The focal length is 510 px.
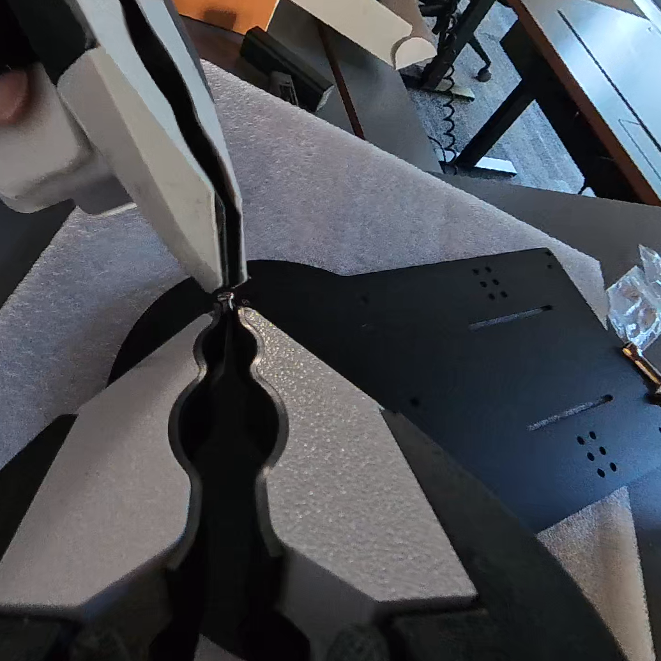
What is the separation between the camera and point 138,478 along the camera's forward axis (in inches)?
3.00

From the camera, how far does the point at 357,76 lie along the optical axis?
1.102 meters

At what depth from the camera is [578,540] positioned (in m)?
0.235

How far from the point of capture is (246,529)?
16.4 cm

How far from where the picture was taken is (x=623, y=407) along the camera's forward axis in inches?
11.53

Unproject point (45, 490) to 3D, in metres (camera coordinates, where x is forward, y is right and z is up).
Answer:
(0.072, -0.044, -0.025)

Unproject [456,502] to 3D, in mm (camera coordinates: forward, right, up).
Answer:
(81, 18, -26)

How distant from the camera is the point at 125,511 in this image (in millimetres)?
71

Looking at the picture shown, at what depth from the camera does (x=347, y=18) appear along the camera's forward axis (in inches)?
39.86

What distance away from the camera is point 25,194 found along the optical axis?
0.459ft

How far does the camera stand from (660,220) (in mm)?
437

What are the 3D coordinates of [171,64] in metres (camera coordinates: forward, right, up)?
(0.154, -0.049, 0.080)
